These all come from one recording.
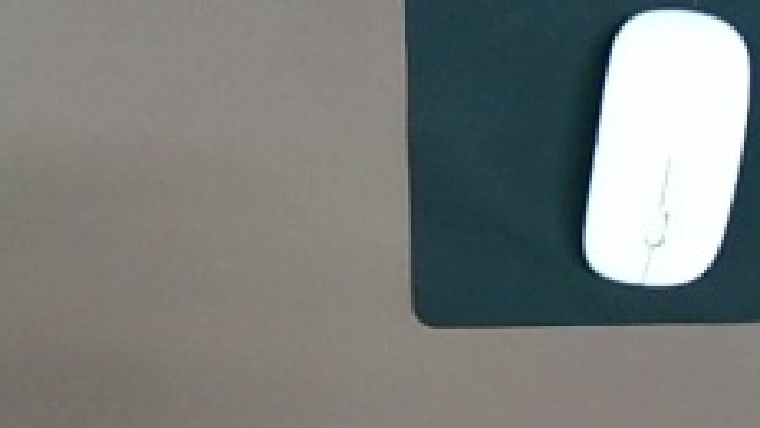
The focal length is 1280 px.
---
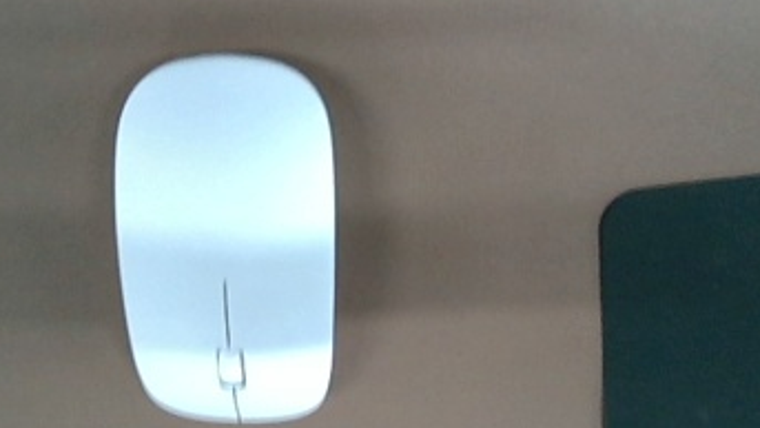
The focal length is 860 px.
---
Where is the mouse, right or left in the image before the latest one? right
